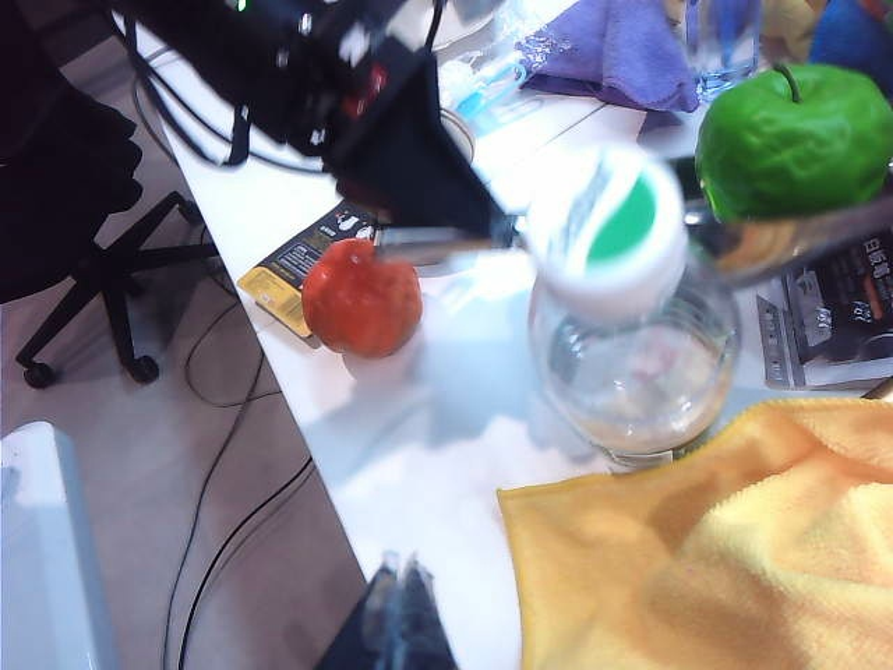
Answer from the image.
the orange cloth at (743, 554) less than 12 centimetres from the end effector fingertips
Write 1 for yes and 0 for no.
0
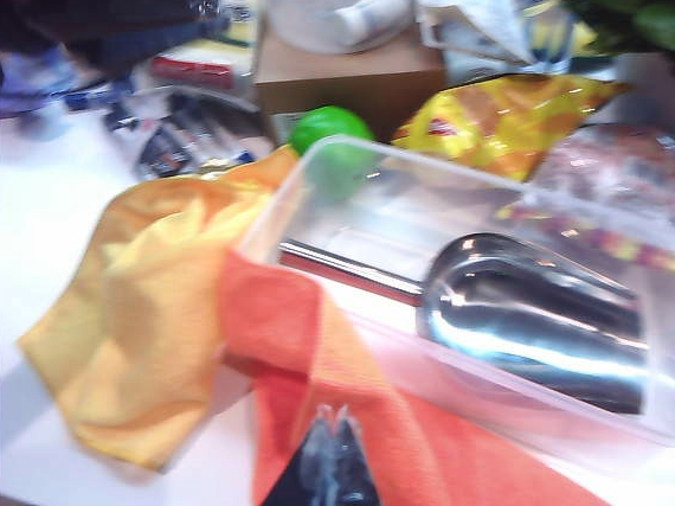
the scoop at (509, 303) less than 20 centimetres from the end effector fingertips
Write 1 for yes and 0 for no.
0
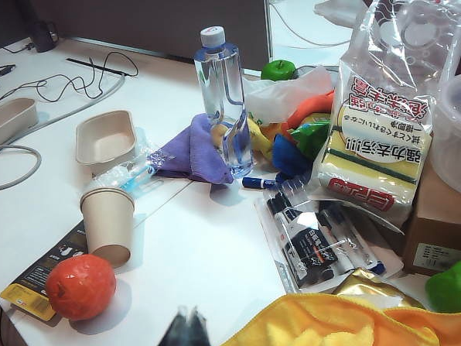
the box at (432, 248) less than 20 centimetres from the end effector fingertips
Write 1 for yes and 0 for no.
0
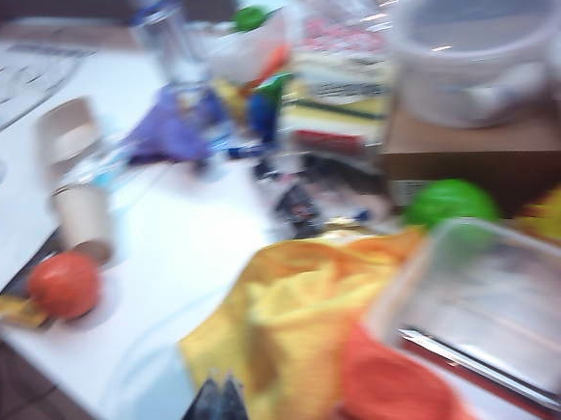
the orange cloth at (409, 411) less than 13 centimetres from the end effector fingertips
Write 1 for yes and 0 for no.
0
